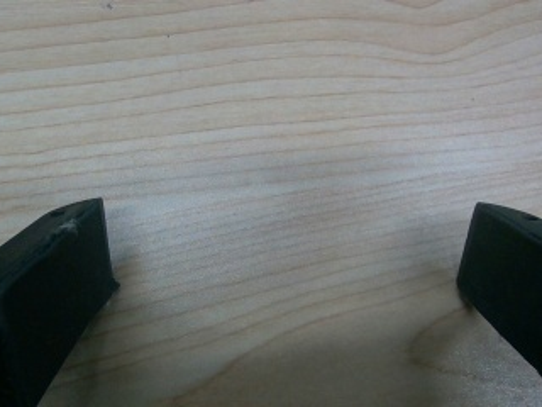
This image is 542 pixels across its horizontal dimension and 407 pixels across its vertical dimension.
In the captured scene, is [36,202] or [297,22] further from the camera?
[297,22]

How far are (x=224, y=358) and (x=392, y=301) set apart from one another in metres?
0.046

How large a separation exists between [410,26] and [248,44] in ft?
0.201

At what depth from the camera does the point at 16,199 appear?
106 millimetres

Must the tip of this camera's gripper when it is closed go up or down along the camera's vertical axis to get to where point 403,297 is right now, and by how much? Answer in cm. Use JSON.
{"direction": "down", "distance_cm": 1.8}

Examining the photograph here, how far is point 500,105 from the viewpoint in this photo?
0.412ft

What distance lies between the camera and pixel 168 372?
0.090 meters

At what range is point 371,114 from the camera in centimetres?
12.2

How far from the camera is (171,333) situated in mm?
93

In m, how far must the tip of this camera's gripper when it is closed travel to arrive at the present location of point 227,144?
0.031

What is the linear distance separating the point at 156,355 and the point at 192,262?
2.5 cm

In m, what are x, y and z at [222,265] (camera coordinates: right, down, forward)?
(-0.013, 0.017, 0.101)

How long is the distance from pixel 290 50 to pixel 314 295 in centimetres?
8.7

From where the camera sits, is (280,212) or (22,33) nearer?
(280,212)

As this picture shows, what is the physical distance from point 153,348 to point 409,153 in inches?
3.68

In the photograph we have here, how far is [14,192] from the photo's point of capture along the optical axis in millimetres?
107

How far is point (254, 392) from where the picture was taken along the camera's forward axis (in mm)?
89

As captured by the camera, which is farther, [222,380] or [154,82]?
[154,82]

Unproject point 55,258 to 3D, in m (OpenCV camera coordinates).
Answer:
(-0.039, 0.010, 0.064)

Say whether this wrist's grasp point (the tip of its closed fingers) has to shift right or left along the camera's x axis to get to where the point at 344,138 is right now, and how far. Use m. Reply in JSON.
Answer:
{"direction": "right", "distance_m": 0.020}

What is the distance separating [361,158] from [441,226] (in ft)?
0.099

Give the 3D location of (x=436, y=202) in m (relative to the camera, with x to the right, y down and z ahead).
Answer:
(0.048, 0.000, 0.111)

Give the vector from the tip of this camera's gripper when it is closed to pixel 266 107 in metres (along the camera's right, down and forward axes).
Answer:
(-0.005, -0.039, 0.008)

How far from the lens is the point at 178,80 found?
125 millimetres

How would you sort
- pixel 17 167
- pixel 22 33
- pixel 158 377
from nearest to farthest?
pixel 158 377
pixel 17 167
pixel 22 33

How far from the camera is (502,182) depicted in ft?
0.374

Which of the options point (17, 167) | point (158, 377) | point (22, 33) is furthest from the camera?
point (22, 33)
